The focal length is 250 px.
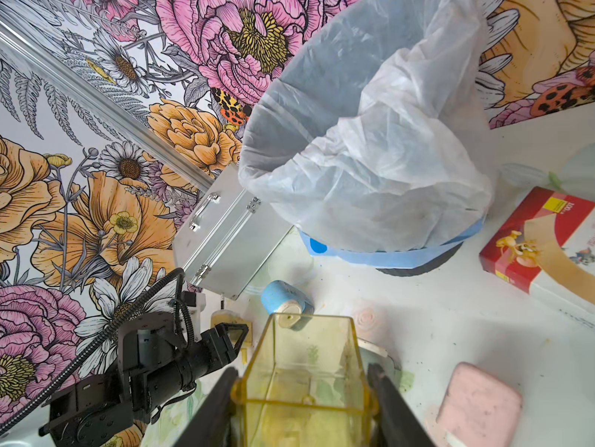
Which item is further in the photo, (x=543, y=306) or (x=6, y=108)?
(x=6, y=108)

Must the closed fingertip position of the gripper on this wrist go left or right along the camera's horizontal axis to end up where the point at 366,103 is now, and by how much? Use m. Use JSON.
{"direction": "right", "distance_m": 0.047}

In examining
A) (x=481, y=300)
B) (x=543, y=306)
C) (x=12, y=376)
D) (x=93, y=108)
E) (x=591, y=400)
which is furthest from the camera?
(x=93, y=108)

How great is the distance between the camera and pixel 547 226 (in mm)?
270

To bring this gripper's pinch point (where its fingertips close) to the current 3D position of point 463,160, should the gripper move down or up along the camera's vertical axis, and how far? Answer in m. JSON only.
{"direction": "up", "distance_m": 0.095}

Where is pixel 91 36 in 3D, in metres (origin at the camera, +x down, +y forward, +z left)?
(-0.336, 0.503, 0.398)

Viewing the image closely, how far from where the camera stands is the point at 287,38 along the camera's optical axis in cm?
39.9

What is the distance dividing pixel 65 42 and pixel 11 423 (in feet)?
2.062

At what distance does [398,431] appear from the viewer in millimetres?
61

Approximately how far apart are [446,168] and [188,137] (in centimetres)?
66.8

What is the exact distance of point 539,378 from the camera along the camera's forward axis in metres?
0.251

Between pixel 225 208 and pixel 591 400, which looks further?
pixel 225 208

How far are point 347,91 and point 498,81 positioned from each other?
218mm

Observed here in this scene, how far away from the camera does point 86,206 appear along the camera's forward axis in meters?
0.607

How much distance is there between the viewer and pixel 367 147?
0.557ft

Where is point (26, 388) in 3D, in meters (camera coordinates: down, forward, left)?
(0.316, 0.509, 0.558)

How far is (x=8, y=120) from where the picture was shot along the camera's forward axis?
1.743 feet

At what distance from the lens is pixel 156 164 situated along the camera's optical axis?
730 mm

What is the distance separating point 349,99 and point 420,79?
0.210m

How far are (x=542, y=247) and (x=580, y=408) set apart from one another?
5.68 inches

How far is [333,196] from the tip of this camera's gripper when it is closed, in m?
0.131

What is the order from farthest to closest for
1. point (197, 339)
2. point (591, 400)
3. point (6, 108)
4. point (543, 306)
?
point (6, 108), point (197, 339), point (543, 306), point (591, 400)

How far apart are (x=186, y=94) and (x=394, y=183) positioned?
542 mm

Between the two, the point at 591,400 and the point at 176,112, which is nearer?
the point at 591,400

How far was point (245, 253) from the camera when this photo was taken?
579 mm

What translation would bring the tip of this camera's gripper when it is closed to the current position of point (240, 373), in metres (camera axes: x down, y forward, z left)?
(0.221, 0.390, 0.114)

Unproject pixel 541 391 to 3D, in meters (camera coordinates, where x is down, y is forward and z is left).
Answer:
(0.161, 0.246, -0.251)
